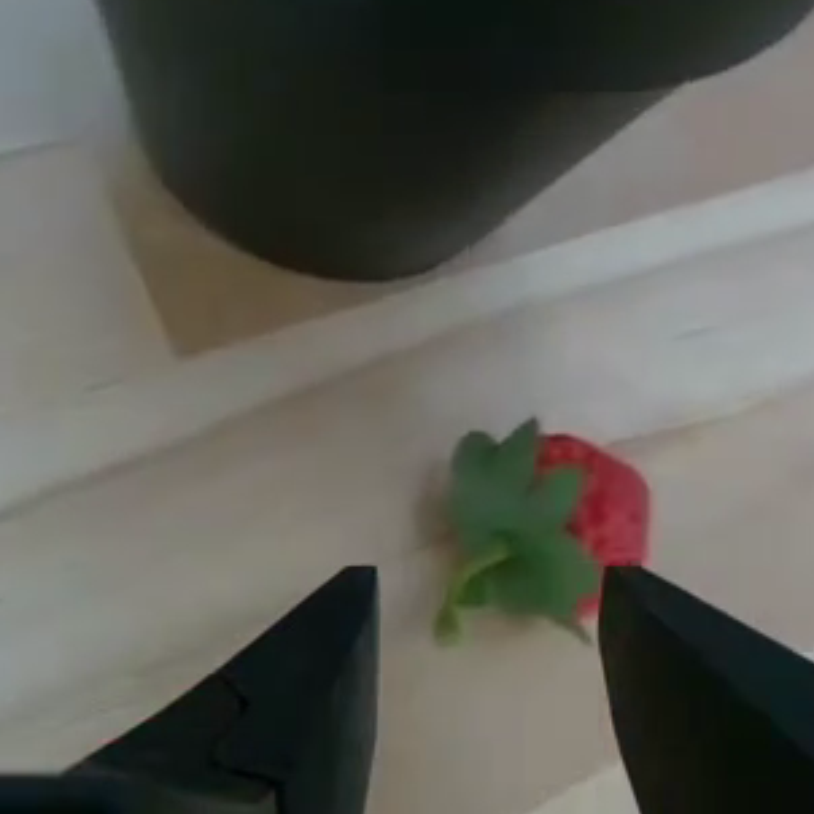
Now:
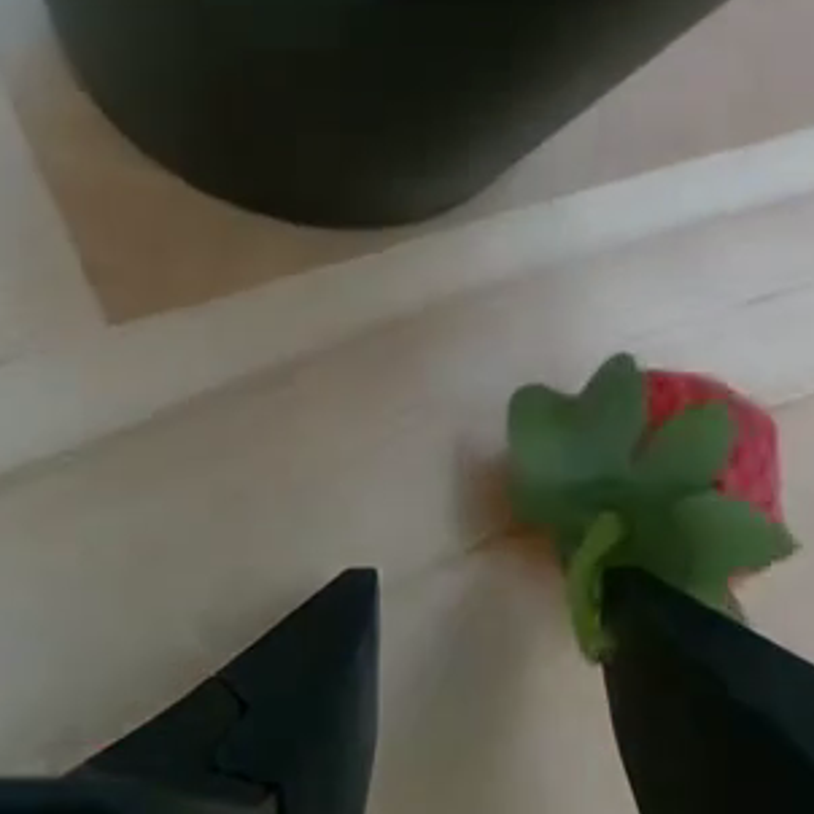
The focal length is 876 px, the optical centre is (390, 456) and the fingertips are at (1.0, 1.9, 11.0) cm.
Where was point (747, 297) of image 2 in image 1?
[684, 331]
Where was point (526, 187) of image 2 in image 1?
[505, 244]
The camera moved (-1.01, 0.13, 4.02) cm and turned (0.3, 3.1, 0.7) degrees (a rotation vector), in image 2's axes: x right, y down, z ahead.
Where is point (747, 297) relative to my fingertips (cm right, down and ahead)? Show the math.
Match in image 1: (684, 331)
Lens distortion: small
With the camera's turn undone = (684, 331) rotated by (-0.3, -3.1, -0.7) degrees = (630, 334)
Shift in x = 630 - 747 = -117 px
Pixels from centre = 630 - 390 = 240 px
Depth = (focal length · move right - pixels from centre · move ahead) / shift = (876 · (-1.01) - 240 · 4.02) / (-117) = (-884.76 - 964.8) / (-117) = -1849.56 / (-117) = 15.8 cm
Right of the camera = (x - centre x) · depth / focal length = (747 - 390) · 15.8 / 876 = 6.4 cm
Down from the camera = (y - centre y) · depth / focal length = (297 - 456) · 15.8 / 876 = -2.9 cm
From the fingertips = (right, down, depth) - fingertips = (6.4, -2.9, 15.8) - (1.0, 1.9, 11.0) = (5.4, -4.8, 4.8) cm
If I closed now, would that point be between the fingertips? no
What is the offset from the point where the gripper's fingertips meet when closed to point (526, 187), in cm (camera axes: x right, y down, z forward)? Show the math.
Match in image 1: (505, 244)
Lens distortion: small
With the camera's turn undone = (505, 244) rotated by (-0.3, -3.1, -0.7) degrees = (454, 249)
Shift in x = 454 - 526 = -72 px
Pixels from centre = 454 - 390 = 64 px
Depth = (focal length · move right - pixels from centre · move ahead) / shift = (876 · (-1.01) - 64 · 4.02) / (-72) = (-884.76 - 257.28) / (-72) = -1142.04 / (-72) = 15.9 cm
Right of the camera = (x - centre x) · depth / focal length = (526 - 390) · 15.9 / 876 = 2.5 cm
Down from the camera = (y - centre y) · depth / focal length = (187 - 456) · 15.9 / 876 = -4.9 cm
From the fingertips = (right, down, depth) - fingertips = (2.5, -4.9, 15.9) - (1.0, 1.9, 11.0) = (1.5, -6.8, 4.9) cm
If I closed now, would that point be between the fingertips? no
